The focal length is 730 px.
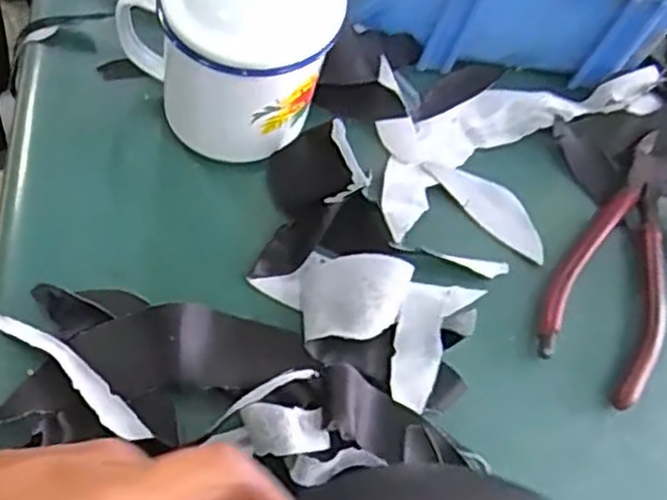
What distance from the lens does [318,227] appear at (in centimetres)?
36.8

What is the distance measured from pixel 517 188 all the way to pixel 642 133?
0.08m

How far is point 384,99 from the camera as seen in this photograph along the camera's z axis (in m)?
0.42

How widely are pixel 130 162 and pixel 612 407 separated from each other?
265 millimetres

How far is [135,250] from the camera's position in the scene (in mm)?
360

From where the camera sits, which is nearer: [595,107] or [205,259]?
[205,259]

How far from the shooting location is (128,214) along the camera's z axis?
14.52 inches

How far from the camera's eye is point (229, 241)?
14.72 inches

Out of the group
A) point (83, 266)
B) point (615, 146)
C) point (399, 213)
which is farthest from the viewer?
point (615, 146)

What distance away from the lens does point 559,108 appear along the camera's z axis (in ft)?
1.49

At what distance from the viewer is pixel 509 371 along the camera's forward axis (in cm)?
37.3

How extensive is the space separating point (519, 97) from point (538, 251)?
99mm

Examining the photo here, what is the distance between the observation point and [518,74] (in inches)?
18.38

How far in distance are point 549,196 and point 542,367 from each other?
0.329 feet

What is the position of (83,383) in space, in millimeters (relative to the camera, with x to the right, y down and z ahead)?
(-113, 61, 315)

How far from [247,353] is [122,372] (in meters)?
0.06

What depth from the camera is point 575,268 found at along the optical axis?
402 mm

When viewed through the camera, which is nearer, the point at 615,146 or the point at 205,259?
the point at 205,259

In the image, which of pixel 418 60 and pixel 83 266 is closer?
pixel 83 266

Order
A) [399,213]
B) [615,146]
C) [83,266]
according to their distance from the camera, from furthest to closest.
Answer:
[615,146] > [399,213] > [83,266]

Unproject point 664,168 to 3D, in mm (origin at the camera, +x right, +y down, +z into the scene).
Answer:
(171, -43, 447)

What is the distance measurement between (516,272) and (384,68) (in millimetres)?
131

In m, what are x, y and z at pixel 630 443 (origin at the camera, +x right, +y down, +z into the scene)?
(0.131, 0.089, 0.373)
